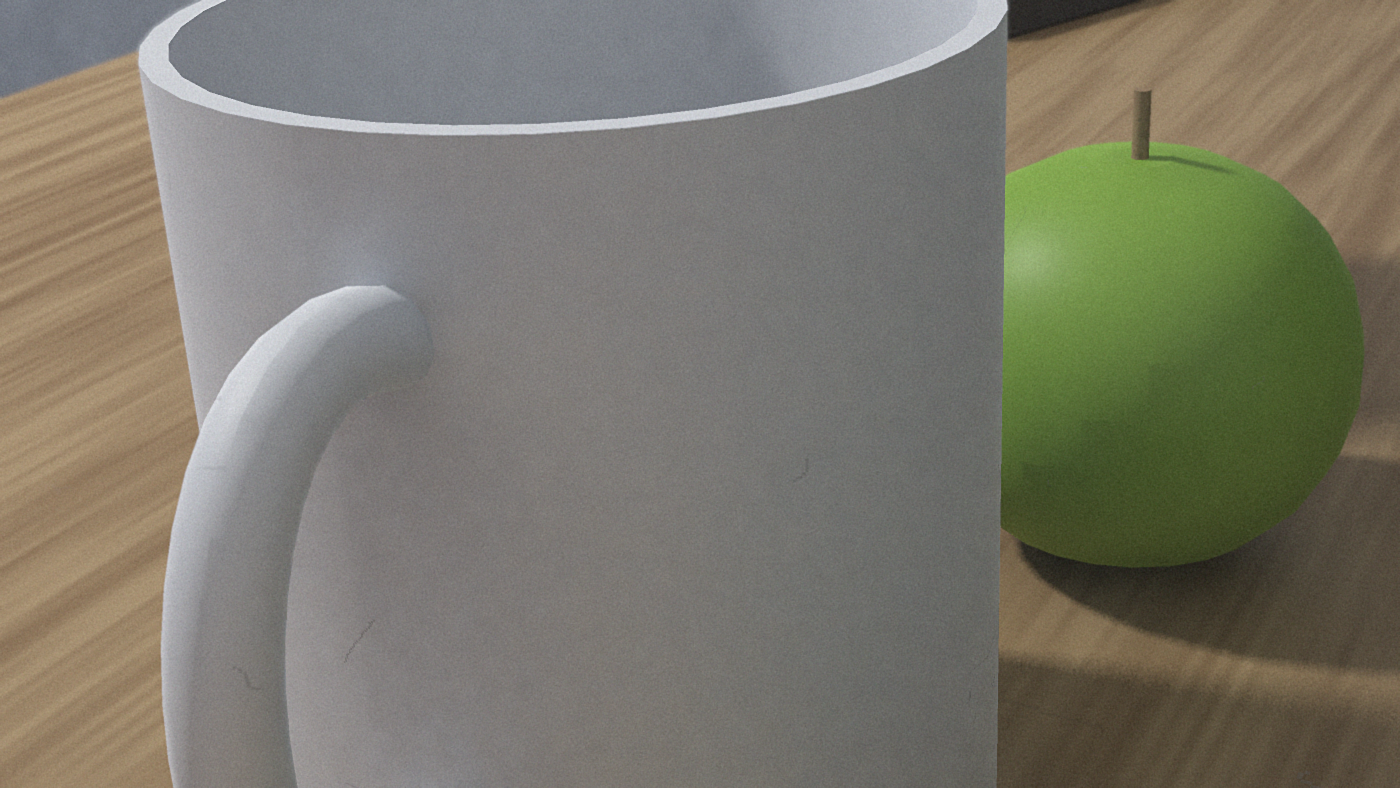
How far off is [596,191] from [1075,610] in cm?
14.3

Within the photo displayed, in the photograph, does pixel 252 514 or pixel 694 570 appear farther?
pixel 694 570

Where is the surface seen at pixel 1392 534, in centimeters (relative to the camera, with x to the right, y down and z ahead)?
(10.7, 2.2, 31.0)

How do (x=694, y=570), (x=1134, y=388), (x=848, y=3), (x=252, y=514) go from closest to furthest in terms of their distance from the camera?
(x=252, y=514)
(x=694, y=570)
(x=848, y=3)
(x=1134, y=388)

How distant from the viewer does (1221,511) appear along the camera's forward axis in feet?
0.913

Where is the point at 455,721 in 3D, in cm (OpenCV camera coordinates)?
(-2.4, 3.3, 20.0)

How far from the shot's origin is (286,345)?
16.7 cm

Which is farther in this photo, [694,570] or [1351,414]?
[1351,414]

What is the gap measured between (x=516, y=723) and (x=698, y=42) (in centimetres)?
10.0

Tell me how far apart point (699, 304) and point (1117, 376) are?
4.14 inches

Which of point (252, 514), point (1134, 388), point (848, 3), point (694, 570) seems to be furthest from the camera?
point (1134, 388)

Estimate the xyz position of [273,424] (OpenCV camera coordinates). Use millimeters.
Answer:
(-35, 2, 163)

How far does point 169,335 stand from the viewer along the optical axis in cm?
41.1

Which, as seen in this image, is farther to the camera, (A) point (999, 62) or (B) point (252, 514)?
(A) point (999, 62)

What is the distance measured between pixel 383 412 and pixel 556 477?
0.017 m

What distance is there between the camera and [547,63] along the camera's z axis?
0.260 meters

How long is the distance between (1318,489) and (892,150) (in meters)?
0.166

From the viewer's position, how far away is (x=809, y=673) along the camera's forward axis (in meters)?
0.201

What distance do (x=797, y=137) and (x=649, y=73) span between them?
0.281 ft

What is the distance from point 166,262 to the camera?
452 millimetres

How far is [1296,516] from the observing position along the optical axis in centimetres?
31.7

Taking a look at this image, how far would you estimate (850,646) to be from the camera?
0.203 m

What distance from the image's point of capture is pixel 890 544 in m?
0.202
